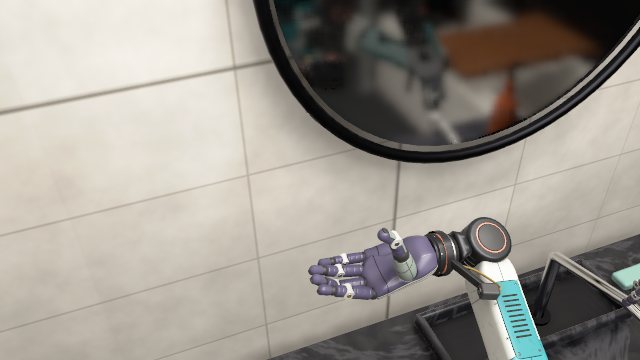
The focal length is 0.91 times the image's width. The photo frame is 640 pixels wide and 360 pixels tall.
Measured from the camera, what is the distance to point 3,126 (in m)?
0.867

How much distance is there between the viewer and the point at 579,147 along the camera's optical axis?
4.609 ft

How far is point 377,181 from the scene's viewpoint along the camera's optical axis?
4.003 feet

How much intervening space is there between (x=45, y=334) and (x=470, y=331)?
906mm

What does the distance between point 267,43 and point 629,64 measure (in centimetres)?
88.8

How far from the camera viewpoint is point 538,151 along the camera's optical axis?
1.357 meters

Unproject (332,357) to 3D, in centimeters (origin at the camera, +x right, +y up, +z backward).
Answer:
(2.8, -39.5, -129.5)

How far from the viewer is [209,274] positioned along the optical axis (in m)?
1.197

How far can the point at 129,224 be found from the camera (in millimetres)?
1052

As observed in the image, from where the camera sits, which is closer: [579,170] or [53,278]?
[53,278]

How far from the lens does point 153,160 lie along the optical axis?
39.13 inches

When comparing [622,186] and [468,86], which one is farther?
[622,186]

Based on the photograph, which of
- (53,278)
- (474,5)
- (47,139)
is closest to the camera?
(47,139)

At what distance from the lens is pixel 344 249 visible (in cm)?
130.5

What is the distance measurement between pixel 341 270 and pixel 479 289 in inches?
7.36

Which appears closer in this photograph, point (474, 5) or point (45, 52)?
point (45, 52)

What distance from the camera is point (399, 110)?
1.045 m

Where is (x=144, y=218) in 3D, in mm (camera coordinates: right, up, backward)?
(-319, -70, -1057)

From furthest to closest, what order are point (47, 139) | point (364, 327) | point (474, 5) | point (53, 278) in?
1. point (364, 327)
2. point (53, 278)
3. point (474, 5)
4. point (47, 139)

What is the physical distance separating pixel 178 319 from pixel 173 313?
24 millimetres

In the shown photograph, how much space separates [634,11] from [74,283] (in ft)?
3.875

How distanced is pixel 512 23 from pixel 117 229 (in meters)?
0.794

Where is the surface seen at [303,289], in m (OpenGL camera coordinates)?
(-0.038, -0.251, -1.333)
